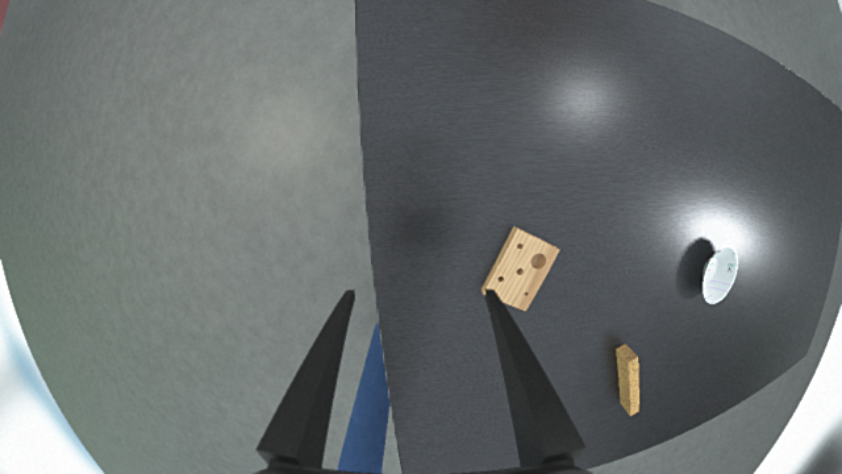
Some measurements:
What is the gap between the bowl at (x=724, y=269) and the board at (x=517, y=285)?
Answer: 9.1 in
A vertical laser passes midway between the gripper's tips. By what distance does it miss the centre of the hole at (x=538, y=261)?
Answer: 4.7 in
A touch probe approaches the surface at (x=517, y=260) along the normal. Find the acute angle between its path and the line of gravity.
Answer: 0°
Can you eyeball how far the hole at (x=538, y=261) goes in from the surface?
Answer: 0.3 in
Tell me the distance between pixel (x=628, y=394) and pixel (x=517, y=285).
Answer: 9.7 in
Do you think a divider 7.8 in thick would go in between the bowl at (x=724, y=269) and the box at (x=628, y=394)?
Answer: no
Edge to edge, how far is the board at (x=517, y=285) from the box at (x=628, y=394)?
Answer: 6.3 in
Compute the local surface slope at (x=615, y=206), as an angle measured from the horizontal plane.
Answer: 0°
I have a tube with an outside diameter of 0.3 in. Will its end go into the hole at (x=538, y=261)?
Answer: yes
